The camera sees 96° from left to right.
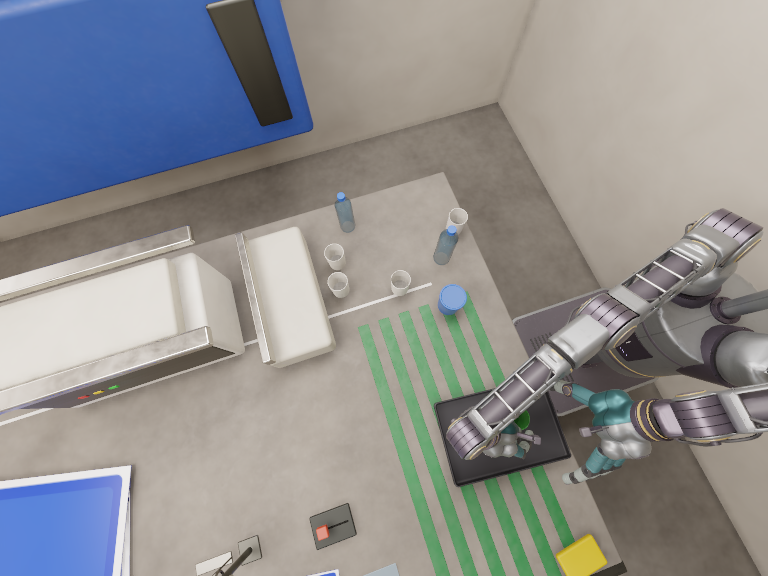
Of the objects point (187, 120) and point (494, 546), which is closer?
point (494, 546)

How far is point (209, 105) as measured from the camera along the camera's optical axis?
1.368 meters

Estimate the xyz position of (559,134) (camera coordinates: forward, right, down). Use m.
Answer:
(2.162, 1.092, -0.955)

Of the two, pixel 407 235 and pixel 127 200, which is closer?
pixel 407 235

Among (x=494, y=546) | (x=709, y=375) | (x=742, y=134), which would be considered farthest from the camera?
(x=742, y=134)

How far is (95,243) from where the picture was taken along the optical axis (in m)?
2.369

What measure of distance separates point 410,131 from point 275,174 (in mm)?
1056

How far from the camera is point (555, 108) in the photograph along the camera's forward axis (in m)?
2.126

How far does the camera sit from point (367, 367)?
1329 millimetres

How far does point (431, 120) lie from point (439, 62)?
481 millimetres

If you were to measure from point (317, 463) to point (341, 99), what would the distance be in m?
2.068

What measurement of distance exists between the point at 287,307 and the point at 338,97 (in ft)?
5.170

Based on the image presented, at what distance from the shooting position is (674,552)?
70.42 inches

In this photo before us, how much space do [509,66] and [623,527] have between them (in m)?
2.881

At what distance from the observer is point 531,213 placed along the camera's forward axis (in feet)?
7.873

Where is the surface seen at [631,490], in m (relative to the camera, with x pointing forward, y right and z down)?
(1.877, 1.337, 1.094)

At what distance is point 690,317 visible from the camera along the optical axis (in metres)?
1.090

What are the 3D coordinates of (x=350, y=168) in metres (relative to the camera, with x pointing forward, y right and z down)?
(2.530, -0.244, -0.870)

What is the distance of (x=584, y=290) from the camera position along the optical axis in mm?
2225

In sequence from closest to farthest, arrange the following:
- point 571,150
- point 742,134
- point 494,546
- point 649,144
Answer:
point 494,546 < point 742,134 < point 649,144 < point 571,150

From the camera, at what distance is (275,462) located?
4.042ft

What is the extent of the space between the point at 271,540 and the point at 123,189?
232.1 cm

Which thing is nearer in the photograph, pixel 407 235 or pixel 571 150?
pixel 407 235
